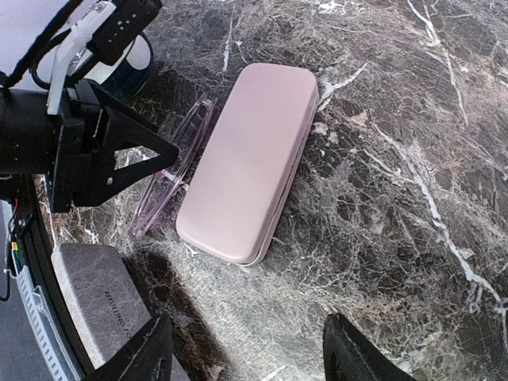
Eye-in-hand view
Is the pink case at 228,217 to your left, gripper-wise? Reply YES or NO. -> YES
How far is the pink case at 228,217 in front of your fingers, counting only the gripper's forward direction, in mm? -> ~103mm
